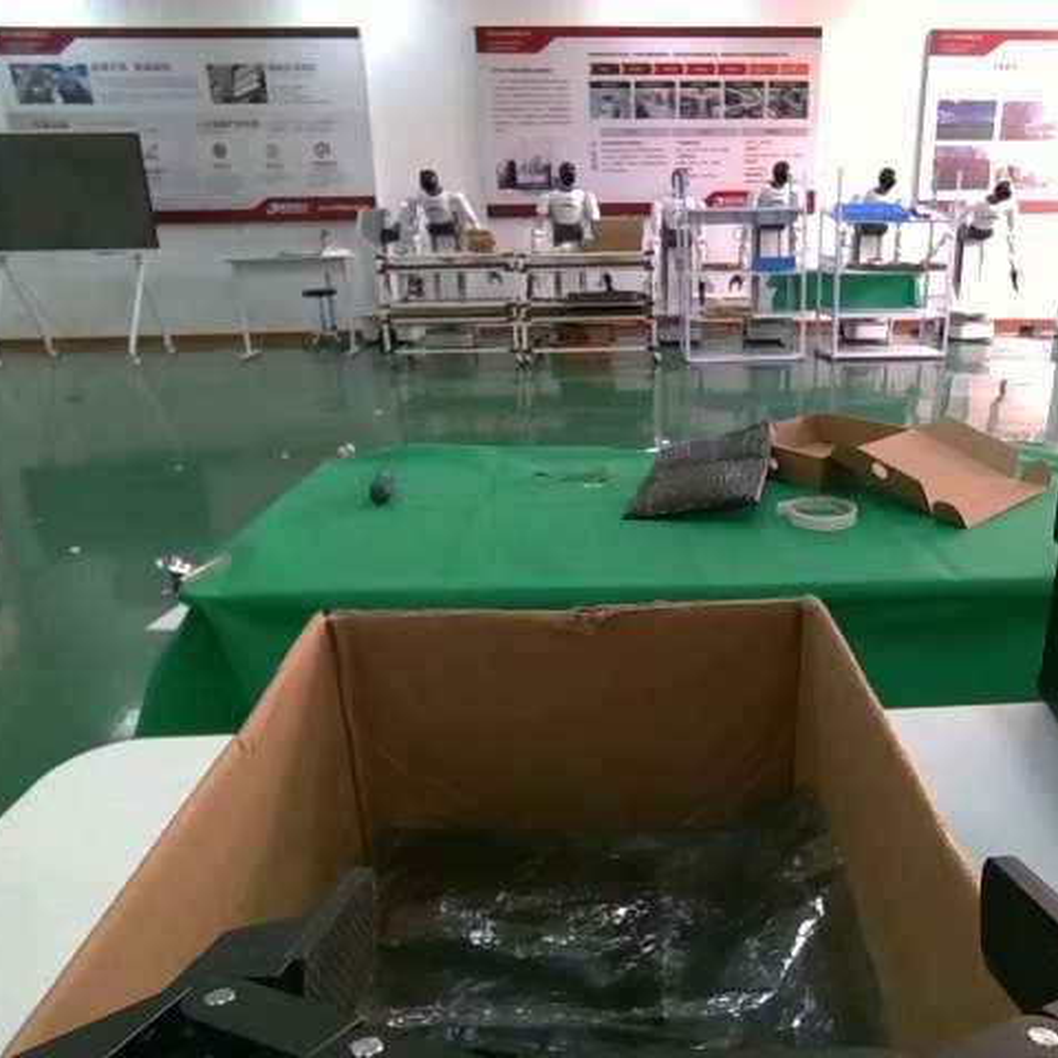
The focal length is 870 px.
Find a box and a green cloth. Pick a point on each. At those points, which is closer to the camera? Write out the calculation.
Box: at (946, 468), depth ≈ 119.3 cm
Green cloth: at (935, 605), depth ≈ 91.3 cm
Compare the depths: 91.3 < 119.3
Answer: green cloth
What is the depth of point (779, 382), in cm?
618.9
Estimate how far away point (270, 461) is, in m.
4.47
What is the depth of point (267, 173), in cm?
742.9
